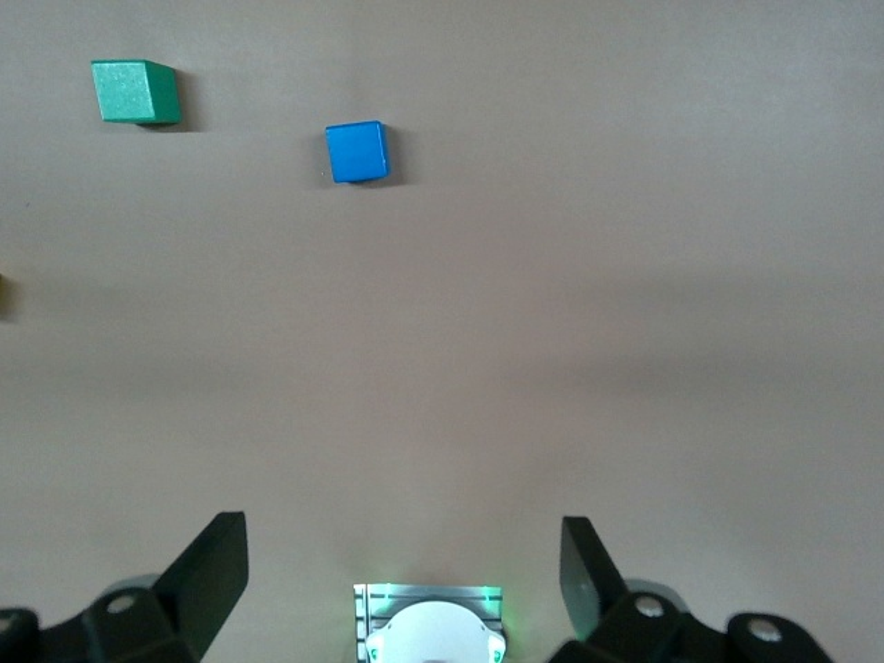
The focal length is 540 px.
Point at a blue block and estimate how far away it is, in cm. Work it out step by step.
Pixel: (357, 145)
Edges: (354, 123), (361, 180)
Apparent span = √((361 − 354)² + (180 − 123)²) = 57 px
Real span ≈ 4.6 cm
Depth = focal length × real span ÷ apparent span = 540 × 4.6 ÷ 57 = 43.6 cm
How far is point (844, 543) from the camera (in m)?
0.674
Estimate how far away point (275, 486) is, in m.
0.646
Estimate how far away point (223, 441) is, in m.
0.627
